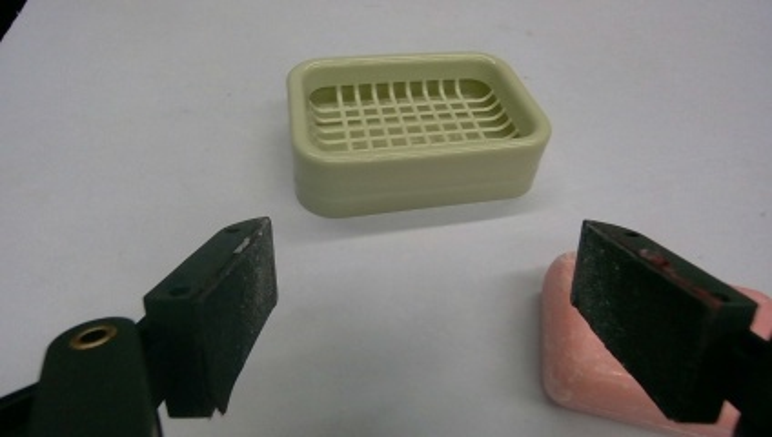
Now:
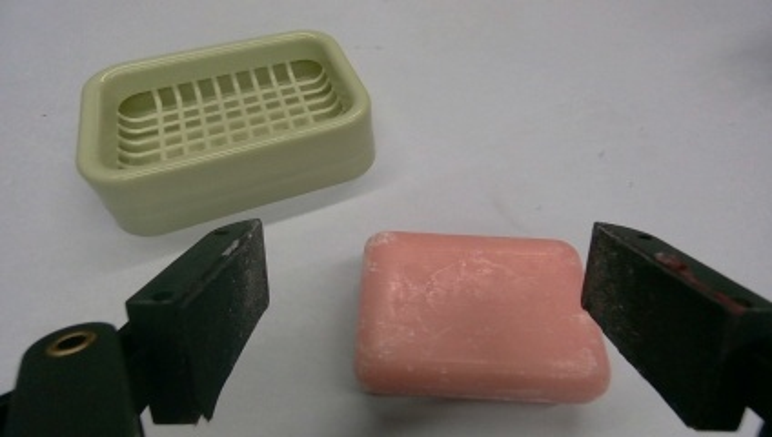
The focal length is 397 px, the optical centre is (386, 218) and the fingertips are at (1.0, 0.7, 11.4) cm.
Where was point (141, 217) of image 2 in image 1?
[327, 198]
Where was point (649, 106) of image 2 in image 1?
out of view
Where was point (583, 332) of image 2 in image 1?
out of view
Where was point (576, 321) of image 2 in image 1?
out of view
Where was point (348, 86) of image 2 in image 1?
[527, 112]
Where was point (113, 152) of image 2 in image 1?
[312, 135]
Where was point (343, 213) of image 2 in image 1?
[506, 229]
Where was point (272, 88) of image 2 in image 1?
[441, 100]
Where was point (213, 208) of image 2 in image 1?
[388, 202]
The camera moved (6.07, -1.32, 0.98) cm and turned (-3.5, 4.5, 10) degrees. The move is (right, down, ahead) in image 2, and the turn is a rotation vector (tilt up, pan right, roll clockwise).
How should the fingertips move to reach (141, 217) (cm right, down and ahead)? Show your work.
Same point in image 1: (327, 198)
Lens distortion: small
Without the rotation = (327, 198) rotated by (3.5, -4.5, -10) degrees = (290, 187)
Disparity in x = 290 - 141 = 149 px
Pixels from centre = 290 - 386 = -96 px
Depth = (focal length * move right - pixels from centre * move ahead) / disparity = (397 * 6.07 - (-96) * 0.98) / 149 = (2409.79 - (-94.08)) / 149 = 2503.87 / 149 = 16.8 cm
Right of the camera = (x - centre x) * depth / focal length = (141 - 386) * 16.8 / 397 = -10.4 cm
Down from the camera = (y - centre y) * depth / focal length = (217 - 218) * 16.8 / 397 = 0.0 cm
From the fingertips = (right, down, depth) - fingertips = (-10.4, 0.0, 16.8) - (1.0, 0.7, 11.4) = (-11.4, -0.7, 5.4) cm
Between the fingers? no
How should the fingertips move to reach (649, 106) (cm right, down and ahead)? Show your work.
Same point in image 1: out of view, so can't triangulate
Estimated depth ≈ 23.1 cm
Right of the camera ≈ 15.5 cm
Down from the camera ≈ -6.6 cm
From the fingertips = (right, down, depth) - fingertips = (15.5, -6.6, 23.1) - (1.0, 0.7, 11.4) = (14.5, -7.3, 11.7) cm
Between the fingers? no
